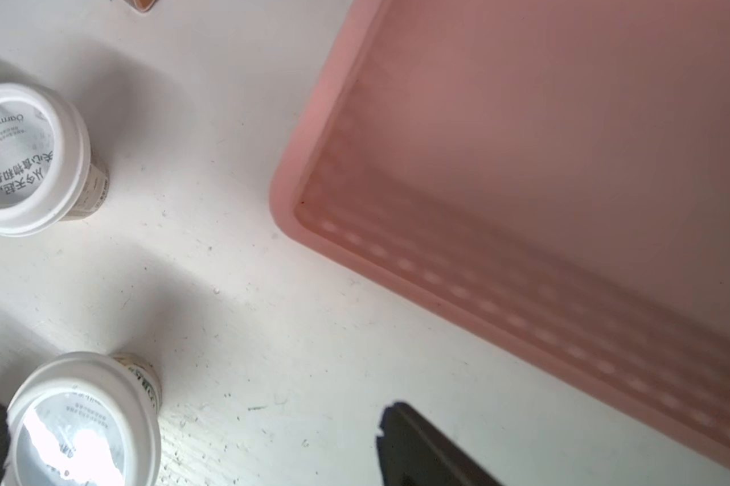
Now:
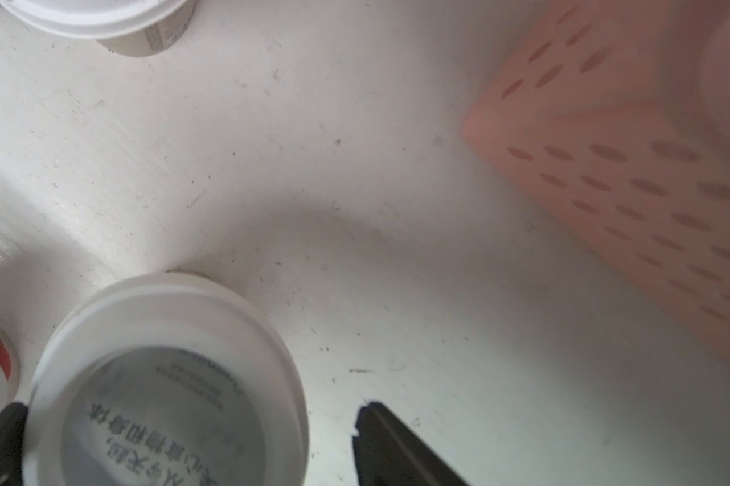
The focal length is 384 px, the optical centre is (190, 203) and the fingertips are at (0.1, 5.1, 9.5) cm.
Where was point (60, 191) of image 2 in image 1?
[40, 313]
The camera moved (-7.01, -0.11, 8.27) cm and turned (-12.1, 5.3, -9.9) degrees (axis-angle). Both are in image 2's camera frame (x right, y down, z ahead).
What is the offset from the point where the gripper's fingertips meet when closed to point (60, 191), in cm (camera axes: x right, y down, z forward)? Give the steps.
Match in image 1: (40, 313)
Lens distortion: small
With the camera's turn undone = (40, 313) rotated by (12.1, -5.3, 9.9) degrees = (-7, 202)
Parallax in x = -7 − 60 = -67 px
Pixels from centre = -7 − 190 = -197 px
Depth = (focal length × move right − pixels from centre × move ahead) ÷ parallax = (384 × (-7.01) − (-197) × 8.27) ÷ (-67) = (-2691.84 − (-1629.19)) ÷ (-67) = -1062.65 ÷ (-67) = 15.9 cm
Right of the camera = (x − centre x) × depth ÷ focal length = (60 − 190) × 15.9 ÷ 384 = -5.4 cm
Down from the camera = (y − centre y) × depth ÷ focal length = (191 − 203) × 15.9 ÷ 384 = -0.5 cm
Offset = (right, down, depth) − fingertips = (-5.4, -0.5, 15.9) − (0.1, 5.1, 9.5) = (-5.5, -5.6, 6.4) cm
Between the fingers? no
